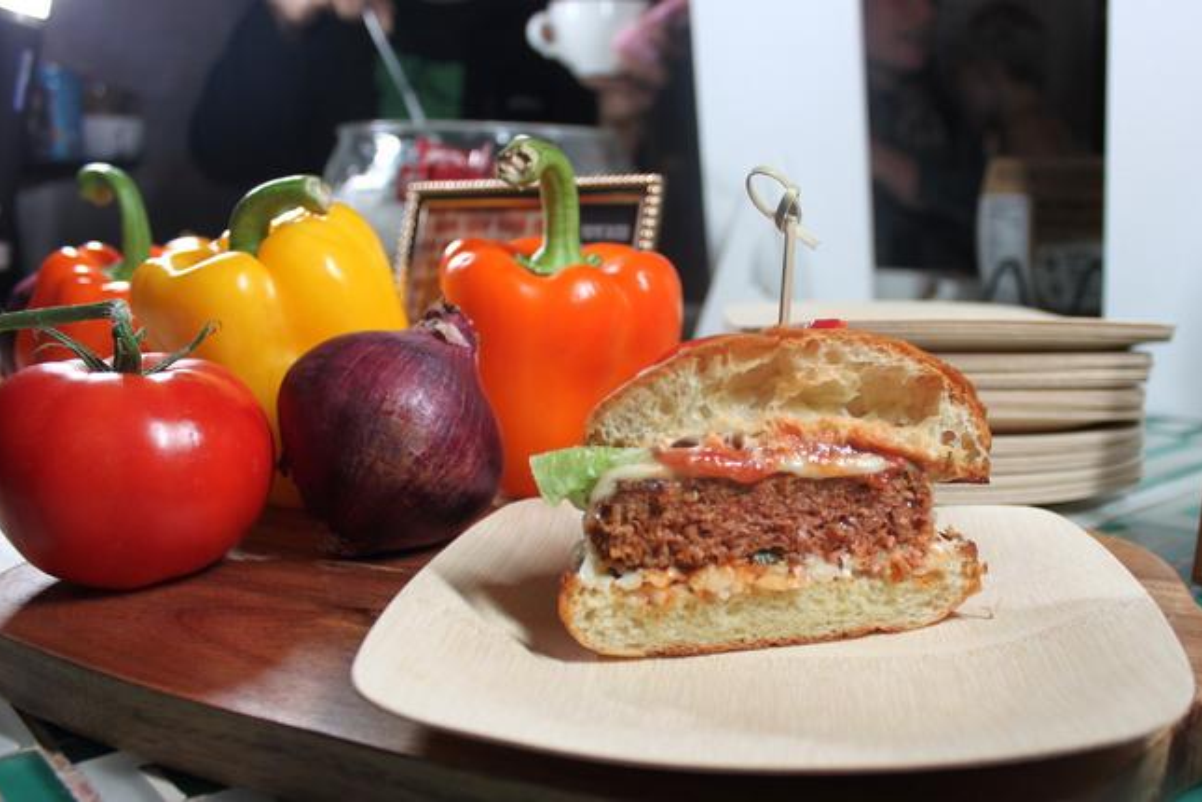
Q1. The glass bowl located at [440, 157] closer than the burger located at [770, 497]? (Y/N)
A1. N

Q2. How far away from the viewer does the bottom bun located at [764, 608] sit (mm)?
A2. 406 mm

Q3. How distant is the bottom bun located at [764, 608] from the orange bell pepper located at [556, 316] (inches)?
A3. 6.9 in

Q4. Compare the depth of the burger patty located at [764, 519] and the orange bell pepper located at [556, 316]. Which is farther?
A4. the orange bell pepper

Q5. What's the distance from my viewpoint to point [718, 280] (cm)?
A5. 94.0 cm

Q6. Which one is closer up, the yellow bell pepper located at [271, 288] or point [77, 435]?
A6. point [77, 435]

